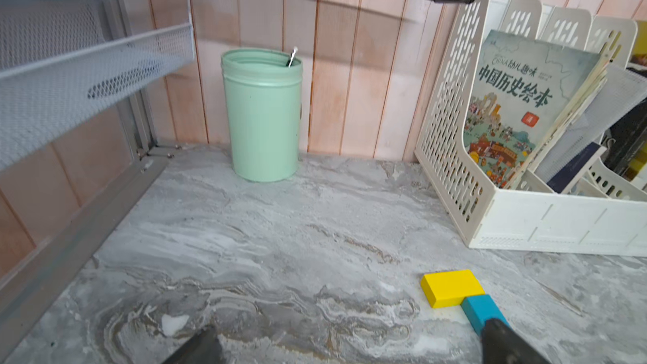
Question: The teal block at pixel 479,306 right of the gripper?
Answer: yes

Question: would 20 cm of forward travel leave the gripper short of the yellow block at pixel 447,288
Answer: no

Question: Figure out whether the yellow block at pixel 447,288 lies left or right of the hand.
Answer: right

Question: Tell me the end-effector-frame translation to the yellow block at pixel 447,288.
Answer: 10.1 cm right / 13.3 cm down / 14.0 cm forward

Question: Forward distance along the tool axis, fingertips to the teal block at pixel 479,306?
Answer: 12.3 cm

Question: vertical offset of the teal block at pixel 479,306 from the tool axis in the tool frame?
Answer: 13.9 cm down

